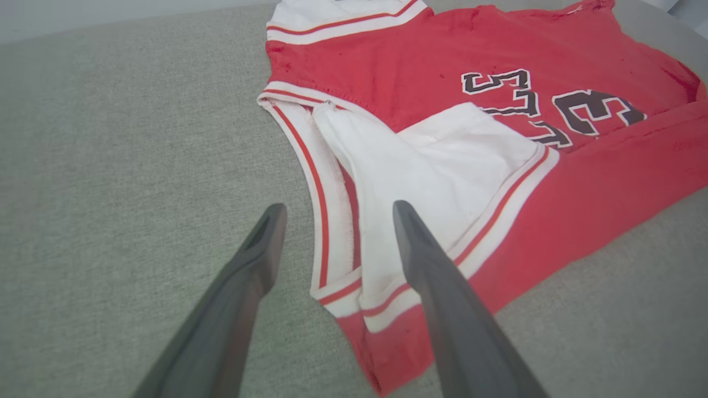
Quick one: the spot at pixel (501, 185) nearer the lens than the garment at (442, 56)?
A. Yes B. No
A
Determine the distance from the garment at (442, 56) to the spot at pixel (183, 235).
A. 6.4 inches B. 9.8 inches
B
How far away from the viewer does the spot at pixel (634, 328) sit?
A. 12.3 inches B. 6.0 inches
B
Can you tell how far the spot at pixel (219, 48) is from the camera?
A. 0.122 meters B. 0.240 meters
B
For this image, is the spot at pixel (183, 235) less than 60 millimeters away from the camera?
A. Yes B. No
B
